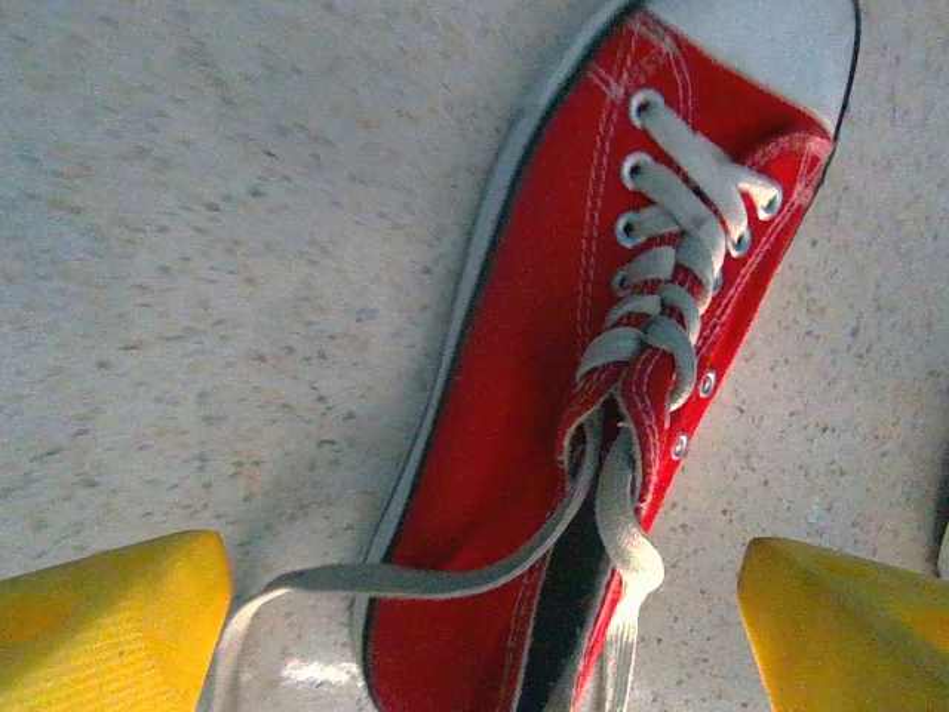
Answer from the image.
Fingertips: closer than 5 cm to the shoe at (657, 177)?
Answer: no
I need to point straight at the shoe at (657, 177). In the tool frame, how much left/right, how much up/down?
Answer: right 4.6 cm and up 4.6 cm
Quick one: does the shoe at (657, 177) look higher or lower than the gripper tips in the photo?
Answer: higher
